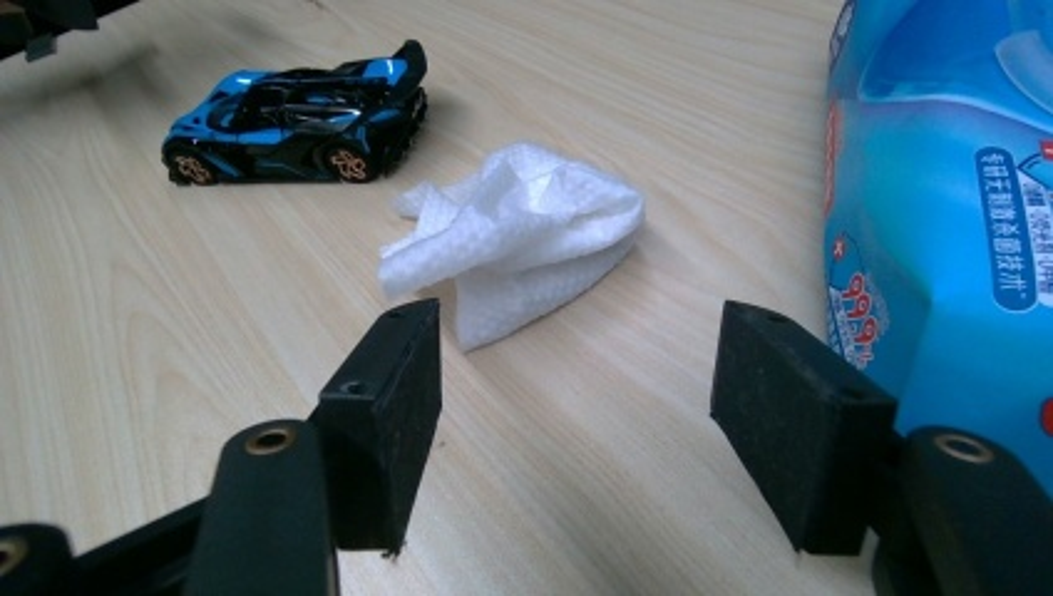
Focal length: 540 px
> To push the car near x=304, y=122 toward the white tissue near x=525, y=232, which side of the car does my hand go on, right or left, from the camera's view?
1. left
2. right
1.
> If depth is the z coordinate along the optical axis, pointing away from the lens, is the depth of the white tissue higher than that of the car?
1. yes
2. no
2.
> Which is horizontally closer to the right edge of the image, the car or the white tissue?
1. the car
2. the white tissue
2.
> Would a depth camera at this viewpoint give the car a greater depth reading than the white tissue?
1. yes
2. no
1.
